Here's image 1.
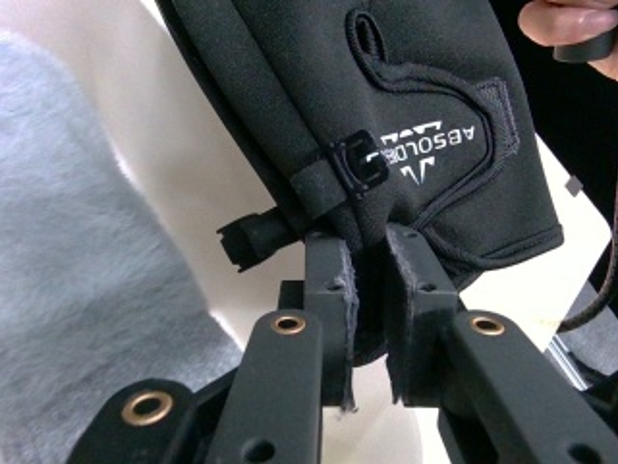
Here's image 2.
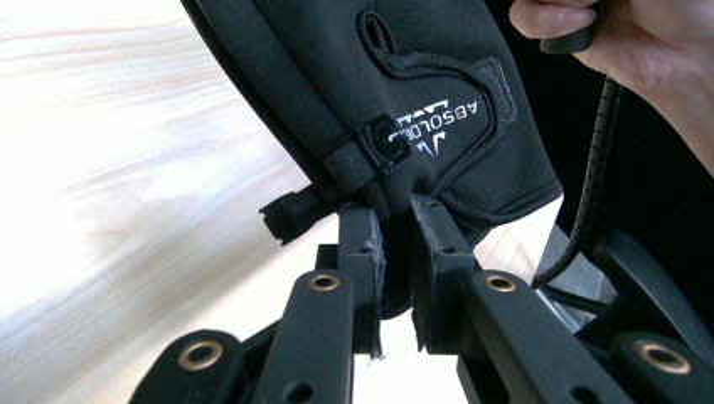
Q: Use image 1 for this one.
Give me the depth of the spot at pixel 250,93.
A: about 3.6 inches
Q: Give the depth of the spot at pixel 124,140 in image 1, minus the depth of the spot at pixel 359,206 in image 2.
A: 5.2 inches
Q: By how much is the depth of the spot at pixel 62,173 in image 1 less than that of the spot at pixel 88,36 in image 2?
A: 2.6 inches
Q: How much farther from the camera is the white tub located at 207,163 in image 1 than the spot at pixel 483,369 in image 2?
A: 5.8 inches
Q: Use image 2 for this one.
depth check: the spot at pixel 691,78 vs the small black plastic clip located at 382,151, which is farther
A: the spot at pixel 691,78
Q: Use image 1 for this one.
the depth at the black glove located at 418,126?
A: about 4.6 inches
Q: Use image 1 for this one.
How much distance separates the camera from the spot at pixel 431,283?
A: about 3.1 inches
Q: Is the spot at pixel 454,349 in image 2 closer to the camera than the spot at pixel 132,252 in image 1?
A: yes
